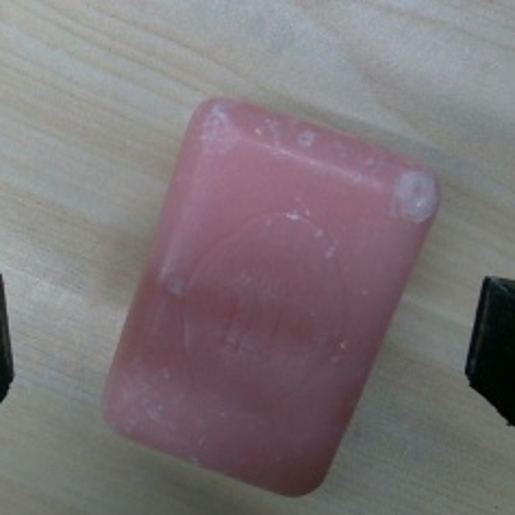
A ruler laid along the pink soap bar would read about 0.07 metres.
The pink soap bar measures 0.05 metres across.
